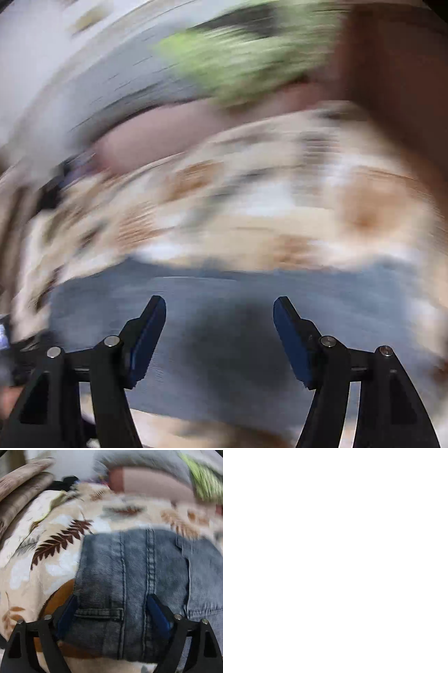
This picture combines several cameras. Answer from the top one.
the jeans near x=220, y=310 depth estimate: 254 millimeters
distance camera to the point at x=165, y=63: 470 millimeters
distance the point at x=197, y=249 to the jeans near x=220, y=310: 127 millimeters
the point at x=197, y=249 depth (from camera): 354 millimeters
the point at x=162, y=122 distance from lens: 582 millimeters
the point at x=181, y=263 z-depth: 345 millimeters
